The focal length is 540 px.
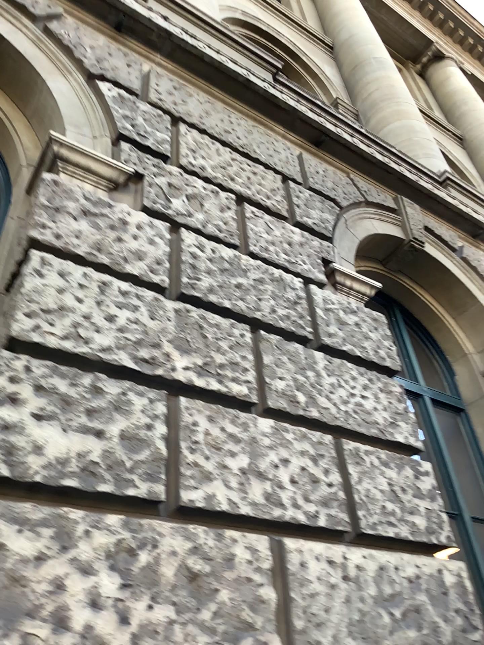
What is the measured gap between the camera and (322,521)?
225cm

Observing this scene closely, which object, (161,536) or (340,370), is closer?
(161,536)

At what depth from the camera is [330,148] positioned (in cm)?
475

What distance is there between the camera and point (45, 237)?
89.4 inches

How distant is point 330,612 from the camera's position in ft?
6.60

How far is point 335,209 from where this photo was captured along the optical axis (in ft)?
13.5

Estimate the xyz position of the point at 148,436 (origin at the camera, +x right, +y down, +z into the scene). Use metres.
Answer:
(-0.34, 0.45, 2.00)

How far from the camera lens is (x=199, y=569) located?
71.1 inches

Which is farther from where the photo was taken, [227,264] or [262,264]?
[262,264]

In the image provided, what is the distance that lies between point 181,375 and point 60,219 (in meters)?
0.87

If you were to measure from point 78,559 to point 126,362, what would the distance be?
755 mm

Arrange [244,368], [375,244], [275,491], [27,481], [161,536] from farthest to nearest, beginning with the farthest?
[375,244]
[244,368]
[275,491]
[161,536]
[27,481]

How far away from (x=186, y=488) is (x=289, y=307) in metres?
1.30

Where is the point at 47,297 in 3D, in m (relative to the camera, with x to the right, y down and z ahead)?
(-0.75, -0.07, 2.08)

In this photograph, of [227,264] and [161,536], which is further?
[227,264]

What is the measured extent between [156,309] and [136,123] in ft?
4.58

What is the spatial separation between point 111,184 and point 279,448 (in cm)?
159

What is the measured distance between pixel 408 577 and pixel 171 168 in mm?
2419

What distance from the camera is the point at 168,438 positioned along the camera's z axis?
2.06m

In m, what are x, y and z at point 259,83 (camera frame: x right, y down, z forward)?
(0.15, -1.88, 4.32)

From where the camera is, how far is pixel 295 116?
4.56 metres

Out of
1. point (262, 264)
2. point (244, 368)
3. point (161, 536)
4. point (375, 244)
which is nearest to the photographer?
point (161, 536)

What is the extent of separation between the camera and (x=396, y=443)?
2.82 meters
